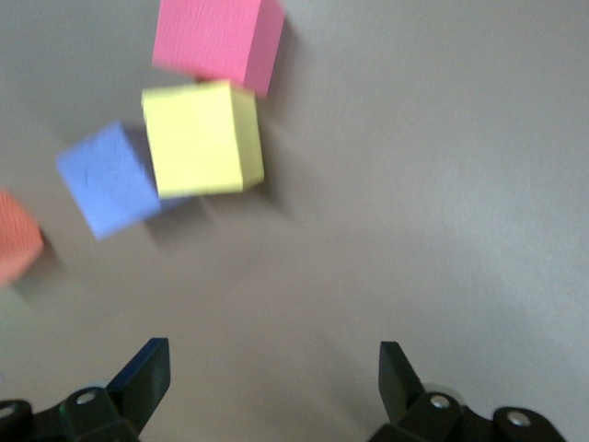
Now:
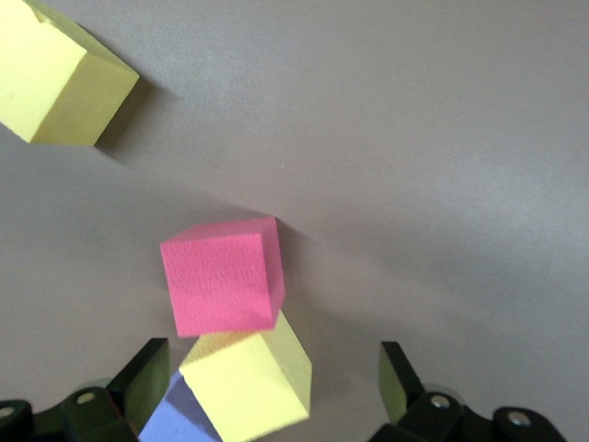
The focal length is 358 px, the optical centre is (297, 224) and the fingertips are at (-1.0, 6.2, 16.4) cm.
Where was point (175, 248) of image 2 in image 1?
out of view
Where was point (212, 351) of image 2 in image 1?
[178, 91]
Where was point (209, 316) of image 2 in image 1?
[187, 47]
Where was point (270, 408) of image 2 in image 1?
[210, 166]
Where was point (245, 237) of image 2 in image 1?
out of view
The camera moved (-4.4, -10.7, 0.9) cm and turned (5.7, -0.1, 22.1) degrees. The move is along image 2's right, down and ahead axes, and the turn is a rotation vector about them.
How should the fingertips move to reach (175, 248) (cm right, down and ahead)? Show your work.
Same point in image 1: out of view, so can't triangulate
Depth by eye: about 20.6 cm
Right of the camera = (x - centre x) * depth / focal length = (175 - 297) * 20.6 / 358 = -7.0 cm
Down from the camera = (y - centre y) * depth / focal length = (248 - 224) * 20.6 / 358 = 1.4 cm
From the fingertips = (right, down, depth) - fingertips = (-7.0, 1.4, 20.6) - (-1.0, 6.2, 16.4) = (-6.0, -4.8, 4.2) cm
Between the fingers? no
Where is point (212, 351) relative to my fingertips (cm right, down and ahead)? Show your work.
Same point in image 1: (178, 91)
Lens distortion: small
Corrected for the turn = (178, 91) rotated by (-5.7, 0.1, -22.1) degrees = (148, 182)
Disparity in y = 182 - 351 = -169 px
Pixels from centre = 182 - 224 = -42 px
Depth = (focal length * move down - pixels from centre * move ahead) / disparity = (358 * (-10.7) - (-42) * 0.9) / (-169) = (-3830.6 - (-37.8)) / (-169) = -3792.8 / (-169) = 22.4 cm
Right of the camera = (x - centre x) * depth / focal length = (212 - 297) * 22.4 / 358 = -5.3 cm
Down from the camera = (y - centre y) * depth / focal length = (351 - 224) * 22.4 / 358 = 7.9 cm
From the fingertips = (right, down, depth) - fingertips = (-5.3, 7.9, 22.4) - (-1.0, 6.2, 16.4) = (-4.3, 1.7, 6.0) cm
Between the fingers? no
